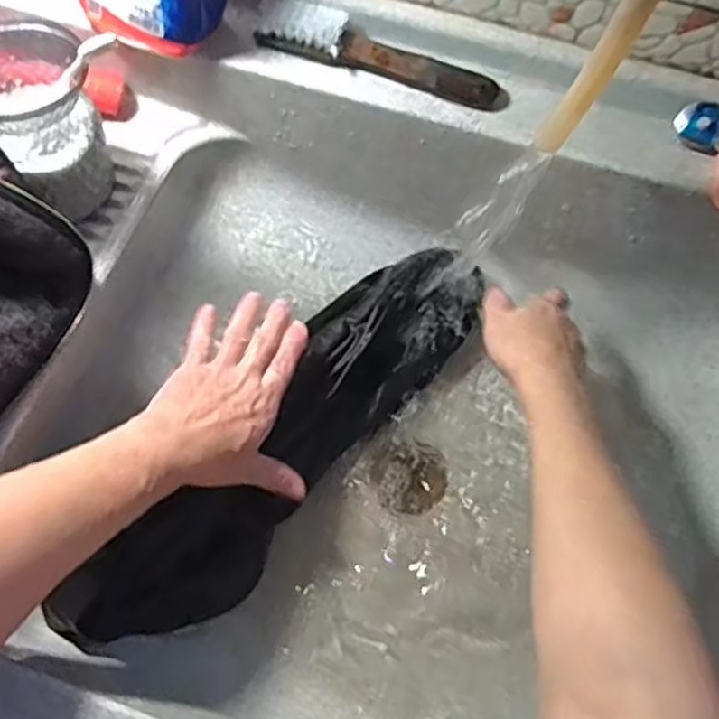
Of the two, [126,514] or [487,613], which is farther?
[487,613]

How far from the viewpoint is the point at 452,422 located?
2.141 ft

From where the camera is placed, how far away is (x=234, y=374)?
1.727 feet

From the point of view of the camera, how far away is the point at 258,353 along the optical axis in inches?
21.14

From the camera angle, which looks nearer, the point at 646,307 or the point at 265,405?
the point at 265,405

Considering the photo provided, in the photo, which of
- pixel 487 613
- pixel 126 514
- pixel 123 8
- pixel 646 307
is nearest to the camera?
pixel 126 514

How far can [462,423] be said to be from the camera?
2.151 feet

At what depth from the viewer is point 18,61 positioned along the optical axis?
0.505 meters

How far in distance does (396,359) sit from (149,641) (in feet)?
0.967

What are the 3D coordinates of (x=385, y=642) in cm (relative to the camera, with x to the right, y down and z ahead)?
(1.8, 21.5, 57.5)

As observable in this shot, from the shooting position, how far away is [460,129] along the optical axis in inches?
21.85

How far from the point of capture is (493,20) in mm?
552

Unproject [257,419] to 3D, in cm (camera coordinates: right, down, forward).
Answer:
(-7.4, 4.2, 51.2)

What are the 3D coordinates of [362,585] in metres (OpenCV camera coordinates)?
(0.001, 0.175, 0.580)

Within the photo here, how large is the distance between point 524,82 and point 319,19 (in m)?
0.175

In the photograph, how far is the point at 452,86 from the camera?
0.555 m

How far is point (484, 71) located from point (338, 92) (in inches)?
4.84

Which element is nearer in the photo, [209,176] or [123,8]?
[123,8]

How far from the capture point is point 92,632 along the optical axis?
0.489 meters

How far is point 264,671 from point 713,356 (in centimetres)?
46.0

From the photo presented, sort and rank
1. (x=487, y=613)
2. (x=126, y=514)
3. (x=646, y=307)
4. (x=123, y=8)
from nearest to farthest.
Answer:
(x=126, y=514) < (x=123, y=8) < (x=487, y=613) < (x=646, y=307)

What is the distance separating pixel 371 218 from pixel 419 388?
6.62 inches

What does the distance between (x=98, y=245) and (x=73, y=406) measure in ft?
0.413
